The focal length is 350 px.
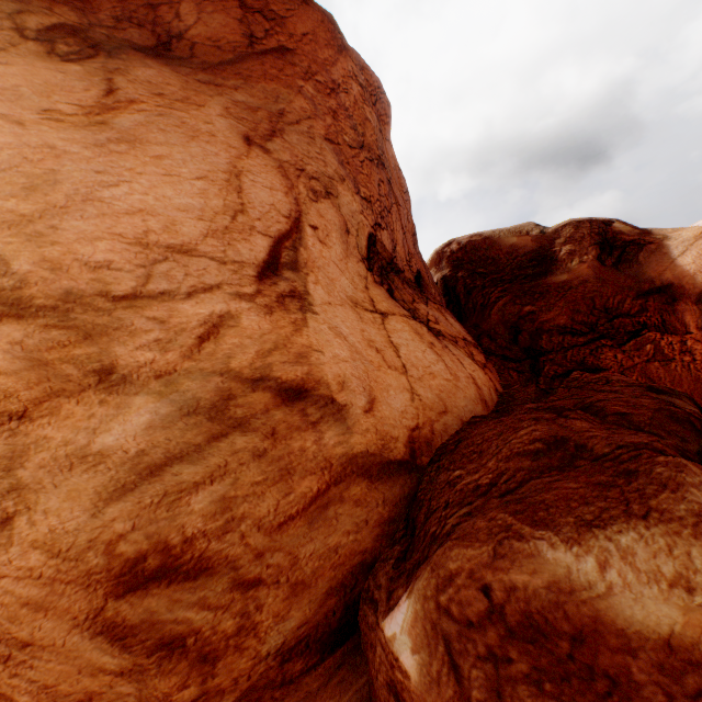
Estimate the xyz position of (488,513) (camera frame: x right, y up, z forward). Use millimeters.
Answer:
(1635, -1934, 4168)

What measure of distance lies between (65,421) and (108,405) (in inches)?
20.5

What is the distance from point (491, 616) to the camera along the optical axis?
139 inches

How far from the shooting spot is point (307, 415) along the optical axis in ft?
18.3

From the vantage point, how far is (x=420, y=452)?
634 cm

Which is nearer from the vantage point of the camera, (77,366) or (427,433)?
(77,366)

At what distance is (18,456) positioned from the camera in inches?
179

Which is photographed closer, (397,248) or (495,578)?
(495,578)

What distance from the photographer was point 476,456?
5.39 meters

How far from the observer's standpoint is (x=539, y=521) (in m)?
3.66

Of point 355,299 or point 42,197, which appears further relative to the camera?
point 355,299

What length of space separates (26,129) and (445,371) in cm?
848

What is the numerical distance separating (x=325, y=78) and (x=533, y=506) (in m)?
12.0

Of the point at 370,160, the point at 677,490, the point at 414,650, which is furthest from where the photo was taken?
the point at 370,160

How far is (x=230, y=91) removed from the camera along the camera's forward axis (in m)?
8.43

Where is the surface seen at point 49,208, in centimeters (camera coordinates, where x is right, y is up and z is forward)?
(-433, 204, 505)

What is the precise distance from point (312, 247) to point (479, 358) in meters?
5.34

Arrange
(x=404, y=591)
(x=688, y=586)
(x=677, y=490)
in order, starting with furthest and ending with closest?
(x=404, y=591), (x=677, y=490), (x=688, y=586)

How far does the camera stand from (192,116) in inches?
281

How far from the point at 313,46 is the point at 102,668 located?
1435 centimetres

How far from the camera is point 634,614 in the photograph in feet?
9.64

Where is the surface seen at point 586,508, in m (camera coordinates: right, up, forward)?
(2.37, -1.59, 3.54)

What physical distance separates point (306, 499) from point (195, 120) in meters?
7.56
